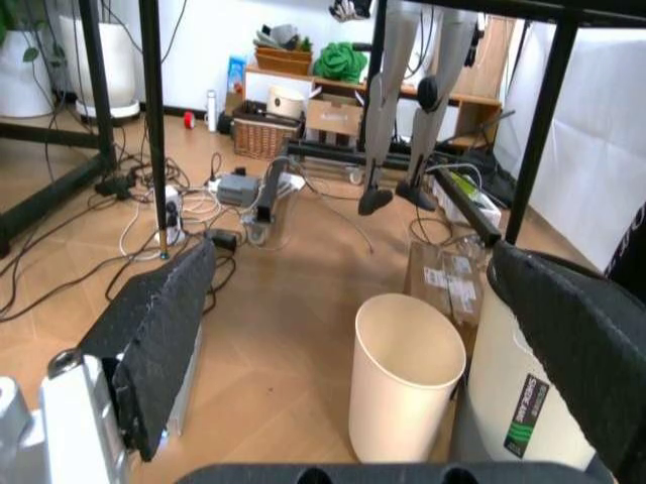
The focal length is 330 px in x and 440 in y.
Query: Tell me how far into the scene the surface at x=456, y=259 sits, measured from the camera. Answer in m.
Result: 1.04 meters
Query: depth check: the surface at x=279, y=226 beyond the surface at x=31, y=103?
Result: Nope
Query: How far would I have to move to get from the surface at x=279, y=226 to the surface at x=328, y=393 in a straight line? Answer in m.
Result: 0.76 meters
